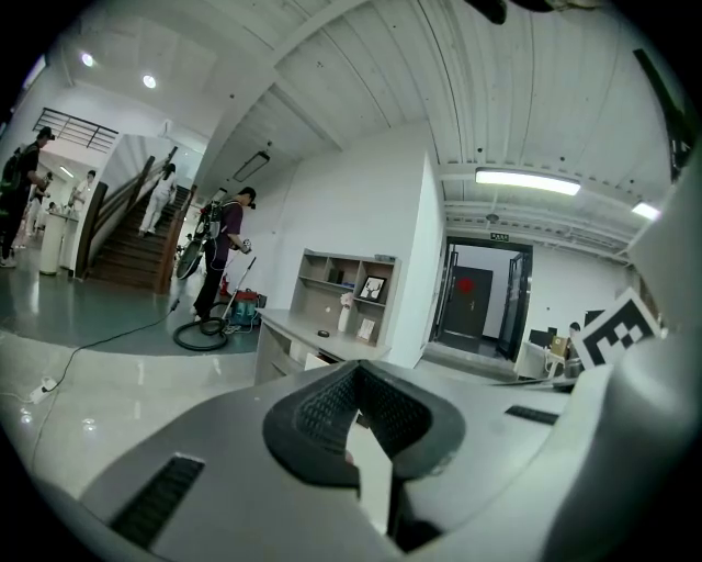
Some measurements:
Is distance camera to the desk at column 303, row 328 smaller than 2ft? Write 1 for yes and 0 for no.
0
Do you think the surface at column 485, row 368 or the surface at column 415, row 137 is closer to the camera?
surface at column 415, row 137
I need to know which is nearer the camera, the surface at column 247, row 274 or the surface at column 438, row 244.
surface at column 438, row 244
The surface at column 438, row 244 is how far from the desk at column 303, row 328? Use feet.
6.6
From this vantage point, how far off is the surface at column 268, row 292? Use feet.
6.7
